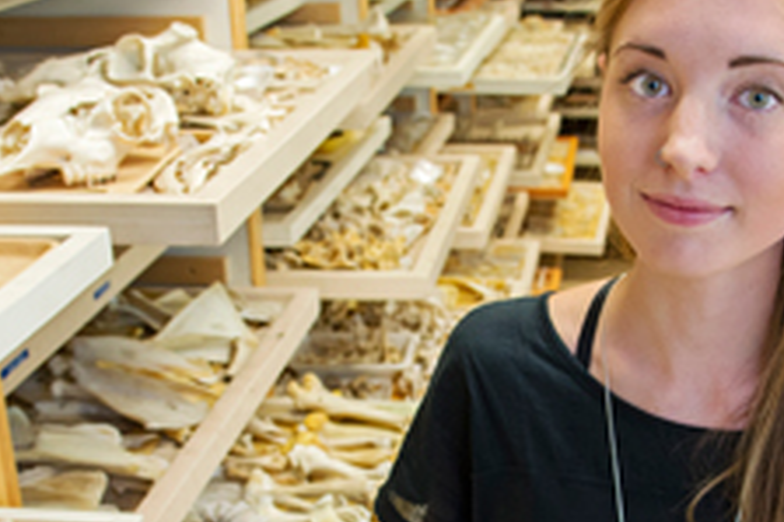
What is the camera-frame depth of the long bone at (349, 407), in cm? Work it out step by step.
Opposite edges: (286, 387), (412, 415)
Real size across the line of sight ~ 29.1 cm
Apparent size = sqrt((412 - 286)**2 + (415 - 387)**2) = 129 px
Focal length ~ 1250 px
Depth = focal length * real size / apparent size = 1250 * 29.1 / 129 = 282.0 cm
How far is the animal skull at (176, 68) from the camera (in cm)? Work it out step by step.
Opposite edges: (108, 48), (234, 104)
Real size across the line of sight ~ 23.2 cm
Apparent size = sqrt((234 - 108)**2 + (104 - 48)**2) = 138 px
Depth = focal length * real size / apparent size = 1250 * 23.2 / 138 = 210.1 cm
